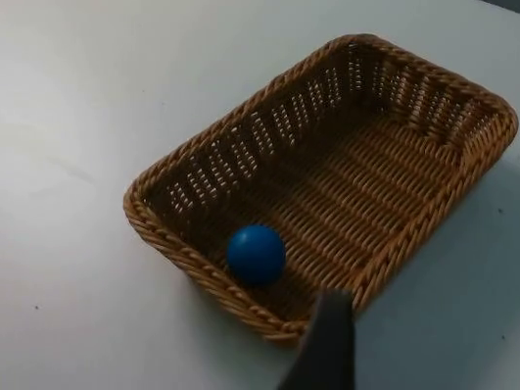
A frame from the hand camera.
Query: Should a person facing the camera turn right to look at the basket near (354, 154)?
Result: No.
Query: When grasped by the same hand, would the blue ball stick out further from the fingers than the basket near (354, 154)?
Result: No.
Query: If a report wrongly lists one of the blue ball or the basket near (354, 154) as the smaller, which one does it list?
Result: The basket.
Query: Which direction, right or left, would you tug the basket near (354, 154) to get it farther from the middle of the image?
Result: Right.
